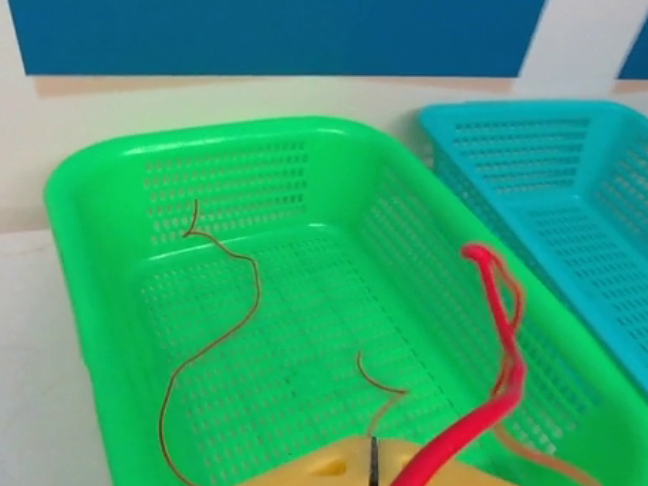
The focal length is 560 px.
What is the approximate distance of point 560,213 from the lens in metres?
0.575

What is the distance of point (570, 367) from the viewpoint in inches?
12.45

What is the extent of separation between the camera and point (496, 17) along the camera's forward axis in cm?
47.8

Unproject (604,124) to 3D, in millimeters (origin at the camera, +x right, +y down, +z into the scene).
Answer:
(294, -124, 565)

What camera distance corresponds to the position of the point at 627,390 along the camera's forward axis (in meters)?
0.290

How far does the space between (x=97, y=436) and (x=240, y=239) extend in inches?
7.59

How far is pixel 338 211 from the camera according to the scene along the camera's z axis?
49.4 cm

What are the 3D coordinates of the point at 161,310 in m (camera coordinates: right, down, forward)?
(-0.117, 0.049, 0.411)

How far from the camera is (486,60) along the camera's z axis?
0.504 meters

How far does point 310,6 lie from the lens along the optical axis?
1.403 feet

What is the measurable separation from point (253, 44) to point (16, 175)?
0.209 metres

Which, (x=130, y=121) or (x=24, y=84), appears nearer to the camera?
(x=24, y=84)

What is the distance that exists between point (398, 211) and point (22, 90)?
0.285 m

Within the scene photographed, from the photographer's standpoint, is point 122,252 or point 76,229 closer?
point 76,229

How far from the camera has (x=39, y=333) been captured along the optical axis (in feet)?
1.280

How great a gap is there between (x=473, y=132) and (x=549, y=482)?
0.319 m

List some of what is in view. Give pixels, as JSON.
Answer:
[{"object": "basket", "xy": [97, 246]}, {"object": "thick red cable", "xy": [479, 409]}]

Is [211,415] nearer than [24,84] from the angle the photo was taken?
Yes
